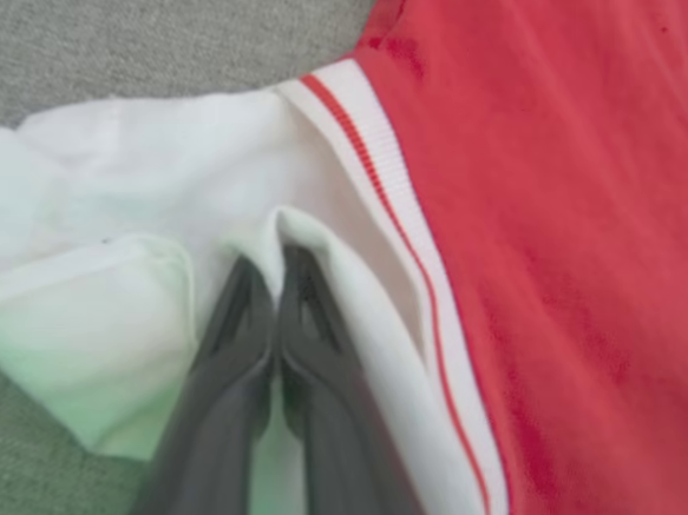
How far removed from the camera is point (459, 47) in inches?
5.19

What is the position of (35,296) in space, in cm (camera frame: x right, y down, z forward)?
(-5.1, 0.7, 8.9)

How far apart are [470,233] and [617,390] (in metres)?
0.043

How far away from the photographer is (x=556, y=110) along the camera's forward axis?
0.136m

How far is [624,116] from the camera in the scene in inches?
5.73

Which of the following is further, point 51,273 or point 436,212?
point 436,212

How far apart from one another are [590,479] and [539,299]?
0.111ft

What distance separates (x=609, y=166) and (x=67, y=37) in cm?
12.2

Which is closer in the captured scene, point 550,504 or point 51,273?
point 51,273

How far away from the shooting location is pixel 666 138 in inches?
5.86

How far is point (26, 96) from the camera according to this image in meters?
0.100

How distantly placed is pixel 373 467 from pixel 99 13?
10.0 centimetres

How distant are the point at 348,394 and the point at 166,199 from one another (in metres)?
0.051

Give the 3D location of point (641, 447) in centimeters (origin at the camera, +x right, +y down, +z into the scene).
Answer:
(5.7, 3.6, 12.1)

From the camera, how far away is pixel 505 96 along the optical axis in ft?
0.433

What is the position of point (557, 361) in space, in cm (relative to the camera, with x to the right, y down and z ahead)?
(4.0, 1.9, 11.8)

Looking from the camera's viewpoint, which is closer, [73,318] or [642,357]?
[73,318]

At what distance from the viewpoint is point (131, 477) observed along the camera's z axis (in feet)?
0.308

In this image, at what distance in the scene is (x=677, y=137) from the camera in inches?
5.91

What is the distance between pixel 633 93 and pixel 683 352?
0.062 meters

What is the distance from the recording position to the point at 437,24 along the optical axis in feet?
0.433
